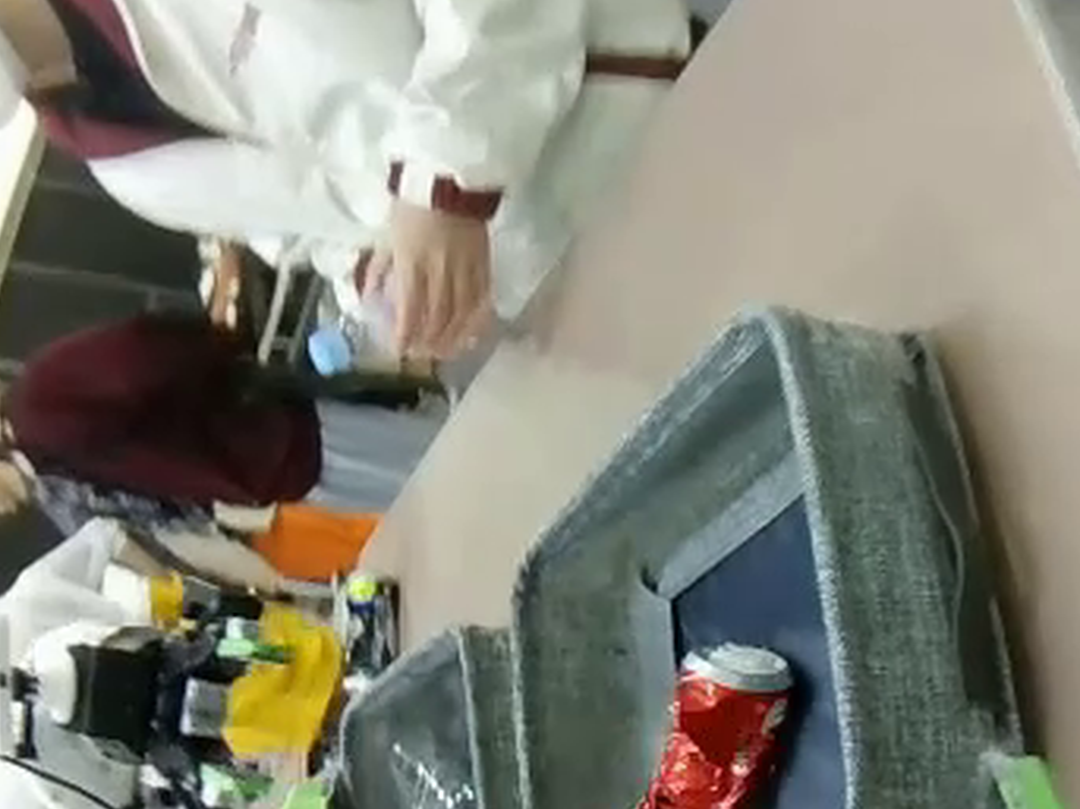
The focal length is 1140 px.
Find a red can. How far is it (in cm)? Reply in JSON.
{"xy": [732, 703], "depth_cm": 50.3}
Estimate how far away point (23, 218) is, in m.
4.880
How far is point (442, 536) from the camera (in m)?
1.115
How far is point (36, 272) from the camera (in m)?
4.978
